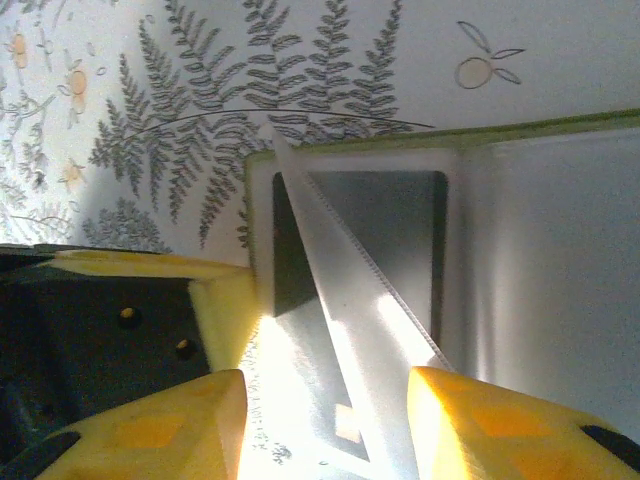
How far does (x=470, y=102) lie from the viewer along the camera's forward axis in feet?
0.331

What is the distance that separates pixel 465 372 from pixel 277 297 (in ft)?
0.215

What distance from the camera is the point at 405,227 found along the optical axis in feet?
0.356

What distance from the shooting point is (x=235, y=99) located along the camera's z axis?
13.9 cm

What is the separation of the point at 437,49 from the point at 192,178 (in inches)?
3.97

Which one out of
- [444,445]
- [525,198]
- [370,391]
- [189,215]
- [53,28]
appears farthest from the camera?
[53,28]

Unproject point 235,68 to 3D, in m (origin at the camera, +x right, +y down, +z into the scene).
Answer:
(-0.031, -0.060, 0.137)

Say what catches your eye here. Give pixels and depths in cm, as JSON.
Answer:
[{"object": "whitish-grey credit card", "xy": [350, 290], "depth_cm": 11.7}]

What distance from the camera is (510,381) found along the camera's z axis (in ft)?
0.341

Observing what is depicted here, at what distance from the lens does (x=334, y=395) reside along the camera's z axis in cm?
13.1

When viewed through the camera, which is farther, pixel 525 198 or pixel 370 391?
pixel 370 391

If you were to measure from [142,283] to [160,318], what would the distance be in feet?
0.034

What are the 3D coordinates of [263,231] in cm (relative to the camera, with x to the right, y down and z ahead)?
(-2.1, -0.3, 13.8)

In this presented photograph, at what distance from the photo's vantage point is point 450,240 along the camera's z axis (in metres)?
0.104

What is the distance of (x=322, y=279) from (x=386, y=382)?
36 millimetres

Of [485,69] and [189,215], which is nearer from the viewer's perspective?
[485,69]

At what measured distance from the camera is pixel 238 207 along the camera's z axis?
145mm

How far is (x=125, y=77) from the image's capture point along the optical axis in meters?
0.167
